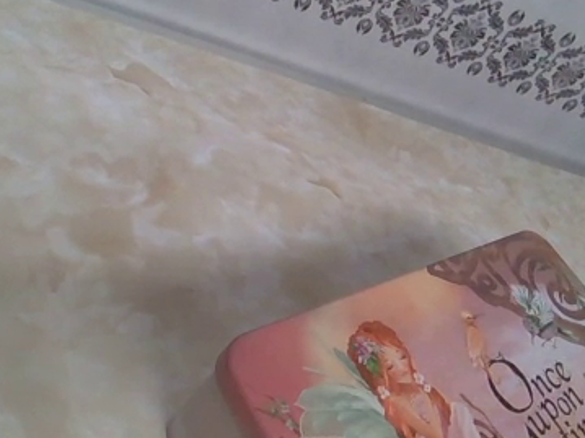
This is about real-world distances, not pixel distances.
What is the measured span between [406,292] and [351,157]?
0.213m

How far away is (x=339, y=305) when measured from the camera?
0.291 metres

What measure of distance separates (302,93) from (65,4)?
19.6 centimetres

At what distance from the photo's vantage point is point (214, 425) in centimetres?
26.3

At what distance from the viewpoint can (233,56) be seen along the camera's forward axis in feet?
1.805

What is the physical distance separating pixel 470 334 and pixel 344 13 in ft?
1.079

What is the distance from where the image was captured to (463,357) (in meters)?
0.309

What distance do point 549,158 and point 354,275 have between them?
37.4cm

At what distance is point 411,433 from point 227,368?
0.269ft

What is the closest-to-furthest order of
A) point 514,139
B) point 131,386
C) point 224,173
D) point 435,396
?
point 435,396 → point 131,386 → point 224,173 → point 514,139

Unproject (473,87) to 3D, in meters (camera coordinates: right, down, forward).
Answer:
(0.170, -0.124, 0.626)

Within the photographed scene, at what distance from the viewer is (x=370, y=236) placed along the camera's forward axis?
46.5 cm

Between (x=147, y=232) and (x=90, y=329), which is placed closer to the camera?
(x=90, y=329)

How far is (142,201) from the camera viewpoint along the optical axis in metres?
0.388

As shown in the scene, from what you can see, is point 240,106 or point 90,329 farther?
point 240,106

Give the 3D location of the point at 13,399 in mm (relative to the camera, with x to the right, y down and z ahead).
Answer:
(-128, 83, 281)

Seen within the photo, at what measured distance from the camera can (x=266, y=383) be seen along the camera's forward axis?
0.818ft

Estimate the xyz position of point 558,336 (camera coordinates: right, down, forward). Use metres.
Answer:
(0.141, 0.063, 0.351)

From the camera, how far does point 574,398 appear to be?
0.329 meters

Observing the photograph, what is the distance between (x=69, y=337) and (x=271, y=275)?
0.438 ft

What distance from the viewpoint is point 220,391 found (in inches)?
10.00

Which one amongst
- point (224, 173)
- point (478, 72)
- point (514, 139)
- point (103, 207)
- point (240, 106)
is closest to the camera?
point (103, 207)

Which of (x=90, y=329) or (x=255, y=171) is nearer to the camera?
(x=90, y=329)
